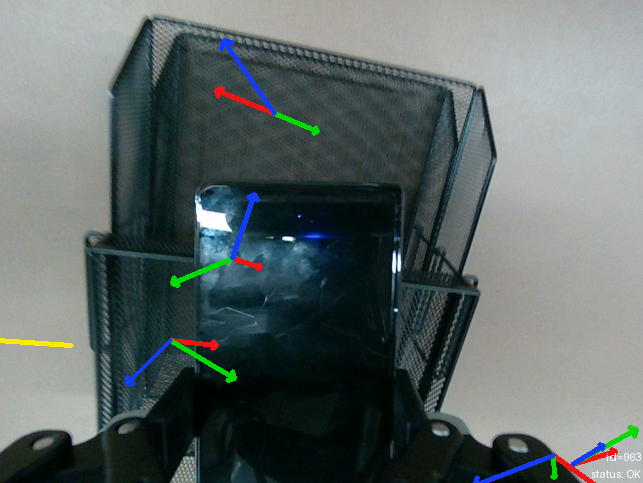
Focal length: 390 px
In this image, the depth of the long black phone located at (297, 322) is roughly 143 mm.
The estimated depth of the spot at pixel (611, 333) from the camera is 477 mm.
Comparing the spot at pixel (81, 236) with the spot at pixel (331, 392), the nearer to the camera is the spot at pixel (331, 392).
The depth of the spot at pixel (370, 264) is 139 mm.
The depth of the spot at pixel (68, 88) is 327 mm.
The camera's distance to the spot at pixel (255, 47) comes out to 325 mm.
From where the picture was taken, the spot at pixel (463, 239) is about 285 mm away.
